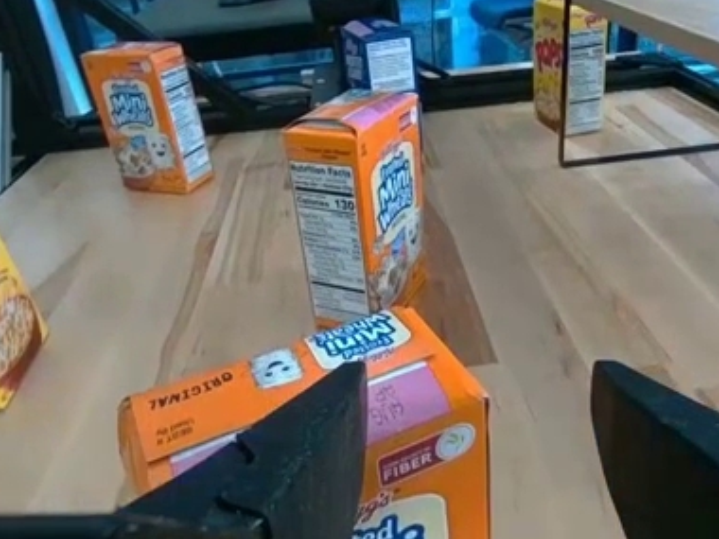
Ranking the spot at pixel x=498, y=350 and the spot at pixel x=576, y=239 by distance from the camera, which comes out farther?

the spot at pixel x=576, y=239

Based on this photo, what's the distance between the spot at pixel x=186, y=169 and the spot at pixel x=576, y=239 in inches?

13.5 inches

Which is nearer to the camera, would you say: the spot at pixel x=159, y=159 or the spot at pixel x=122, y=333?

the spot at pixel x=122, y=333

Is the spot at pixel x=629, y=280 at less than 6 inches from the camera?

nope

In terms of distance from the camera, does the spot at pixel x=402, y=207 exceed the spot at pixel x=186, y=169?

nope

Tell me how far it is between the spot at pixel x=629, y=280 and the spot at pixel x=402, y=207. In inches, please.

6.0 inches

